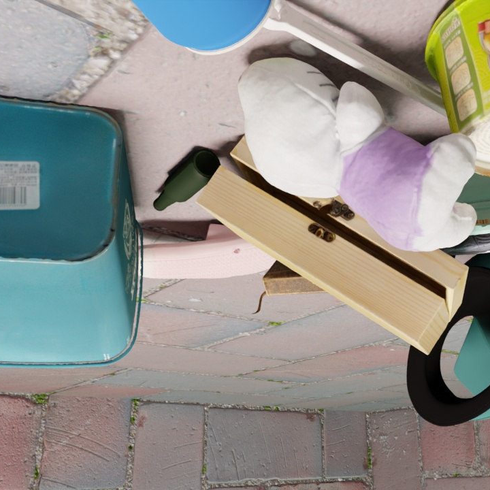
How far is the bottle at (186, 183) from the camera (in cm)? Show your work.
Edges: (156, 210), (214, 152)
Real size parallel to the image plane ≈ 8.6 cm
Size in the image = √((214 − 156)² + (210 − 152)²) = 82 px
Focal length ≈ 620 px
Depth = focal length × real size ÷ size in the image = 620 × 8.6 ÷ 82 = 65.0 cm
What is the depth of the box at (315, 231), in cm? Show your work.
Edges: (217, 169), (454, 315)
Real size parallel to the image plane ≈ 27.1 cm
Size in the image = √((454 − 217)² + (315 − 169)²) = 278 px
Depth = focal length × real size ÷ size in the image = 620 × 27.1 ÷ 278 = 60.4 cm
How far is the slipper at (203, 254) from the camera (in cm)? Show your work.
Edges: (143, 259), (275, 260)
Real size parallel to the image plane ≈ 17.2 cm
Size in the image = √((275 − 143)² + (260 − 259)²) = 132 px
Depth = focal length × real size ÷ size in the image = 620 × 17.2 ÷ 132 = 80.8 cm
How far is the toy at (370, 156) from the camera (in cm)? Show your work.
Edges: (238, 96), (475, 213)
Real size parallel to the image plane ≈ 20.9 cm
Size in the image = √((475 − 238)² + (213 − 96)²) = 264 px
Depth = focal length × real size ÷ size in the image = 620 × 20.9 ÷ 264 = 49.1 cm
